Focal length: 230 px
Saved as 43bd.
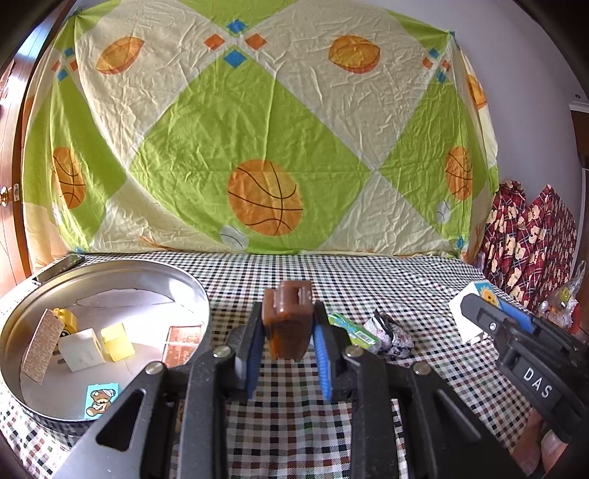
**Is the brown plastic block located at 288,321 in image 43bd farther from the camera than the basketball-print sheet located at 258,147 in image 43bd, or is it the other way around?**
The basketball-print sheet.

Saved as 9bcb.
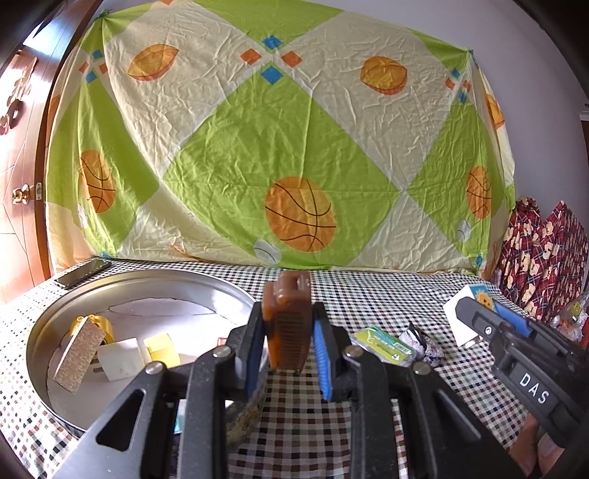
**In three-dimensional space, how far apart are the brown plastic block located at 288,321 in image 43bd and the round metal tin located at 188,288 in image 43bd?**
~195mm.

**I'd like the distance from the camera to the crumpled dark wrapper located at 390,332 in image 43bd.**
~222mm.

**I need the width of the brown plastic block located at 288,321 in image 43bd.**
~24mm.

